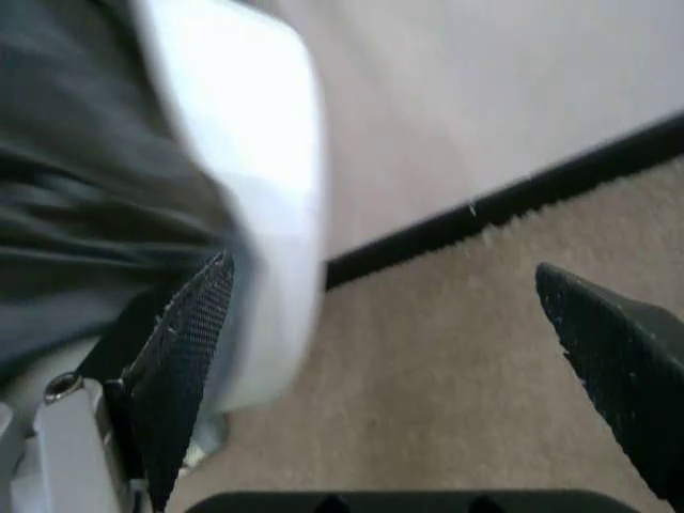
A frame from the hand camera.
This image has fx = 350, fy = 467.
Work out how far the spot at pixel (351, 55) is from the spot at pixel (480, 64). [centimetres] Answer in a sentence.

A straight line from the spot at pixel (351, 55) to the spot at pixel (480, 64) would be 14.3 cm long.

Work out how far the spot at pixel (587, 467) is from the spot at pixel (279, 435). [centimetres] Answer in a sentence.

A straight line from the spot at pixel (587, 467) to the spot at pixel (279, 435) would be 42.6 cm long.

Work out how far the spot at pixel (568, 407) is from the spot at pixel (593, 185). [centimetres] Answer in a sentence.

A straight line from the spot at pixel (568, 407) to the spot at pixel (593, 185) would be 22.5 cm long.

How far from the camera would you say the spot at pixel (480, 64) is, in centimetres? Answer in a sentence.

In this image, the depth of the spot at pixel (480, 64) is roughly 37.8 cm.

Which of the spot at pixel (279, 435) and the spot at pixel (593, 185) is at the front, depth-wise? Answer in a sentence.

When the spot at pixel (279, 435) and the spot at pixel (593, 185) are compared by distance to the camera, the closer is the spot at pixel (593, 185).

